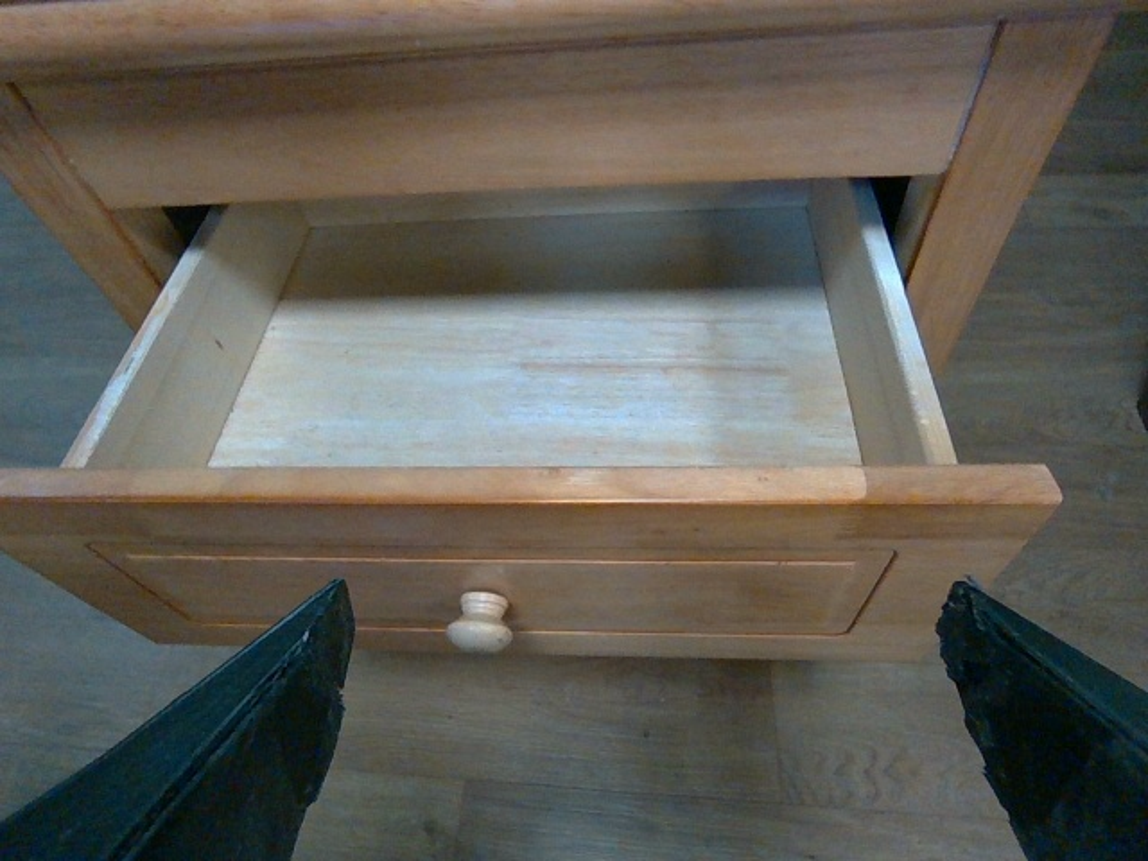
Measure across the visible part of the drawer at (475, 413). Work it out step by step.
Actual size ≈ 34.2 cm
Opposite edges: (95, 407), (943, 422)
Size in pixels = √((943 - 95)² + (422 - 407)²) = 848 px
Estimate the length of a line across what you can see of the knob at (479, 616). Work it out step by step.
Actual size ≈ 2.2 cm
Opposite edges: (479, 592), (479, 652)
Size in pixels = 652 - 592 = 60 px
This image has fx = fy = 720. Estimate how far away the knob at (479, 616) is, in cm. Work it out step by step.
Depth = focal length × actual size / size in pixels = 720 × 2.2 / 60 = 26.4 cm
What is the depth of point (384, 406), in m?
0.383
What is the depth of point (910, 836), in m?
0.492
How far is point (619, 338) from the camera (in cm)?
39.4
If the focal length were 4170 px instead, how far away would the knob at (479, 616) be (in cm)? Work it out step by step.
Depth = focal length × actual size / size in pixels = 4170 × 2.2 / 60 = 152.9 cm
